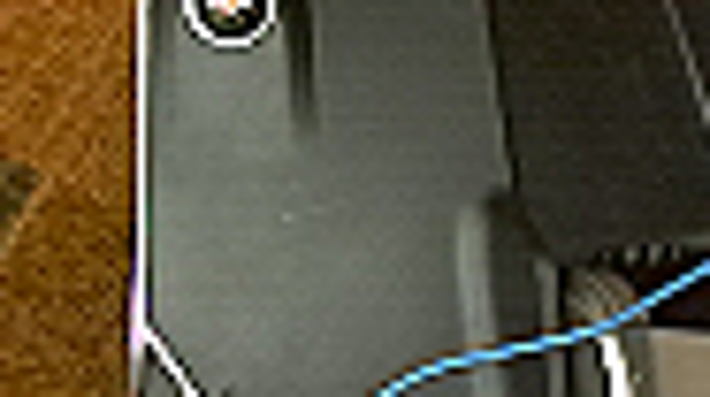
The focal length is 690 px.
<question>Tell me how far into the scene point x=446, y=41 sits, measured from the camera.
a: 73.6 cm
b: 28.5 cm
c: 118.4 cm
d: 45.8 cm</question>
<answer>d: 45.8 cm</answer>
<question>Looking at this photo, what's the depth of point x=660, y=110?
a: 27.5 cm
b: 49.7 cm</question>
<answer>b: 49.7 cm</answer>
<question>closest to cam between point x=217, y=11 and point x=26, y=103?
a: point x=217, y=11
b: point x=26, y=103</question>
<answer>a: point x=217, y=11</answer>
<question>How far does point x=19, y=3 lie from the point of view of this shot?
a: 72.1 cm
b: 110.6 cm</question>
<answer>a: 72.1 cm</answer>
<question>How far from the camera would you say point x=179, y=103 is?
a: 43.6 cm
b: 61.9 cm</question>
<answer>a: 43.6 cm</answer>
<question>Depth reading at point x=232, y=202?
a: 93.1 cm
b: 42.6 cm</question>
<answer>b: 42.6 cm</answer>
